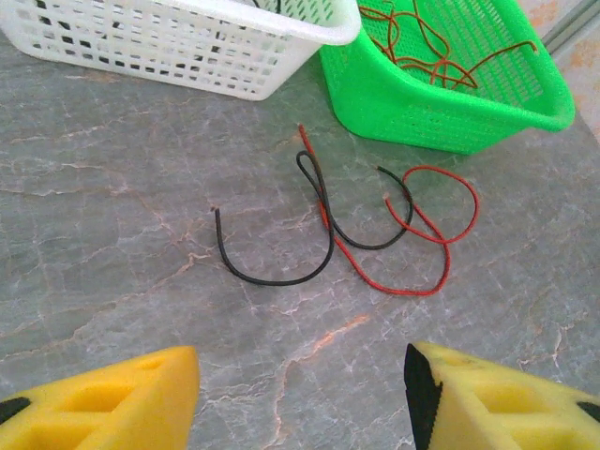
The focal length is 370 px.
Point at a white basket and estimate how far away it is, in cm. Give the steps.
Position in the image: (230, 47)
Endpoints: (21, 50), (316, 50)
Apparent span = 316 − 21 = 295 px
True span ≈ 20.7 cm
Distance from the camera = focal length × true span ÷ apparent span = 370 × 20.7 ÷ 295 = 26.0 cm
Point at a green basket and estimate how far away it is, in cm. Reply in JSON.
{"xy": [384, 102], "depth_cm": 30.7}
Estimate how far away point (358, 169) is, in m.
0.348
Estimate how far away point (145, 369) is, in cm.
7.7
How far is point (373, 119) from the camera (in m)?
0.332
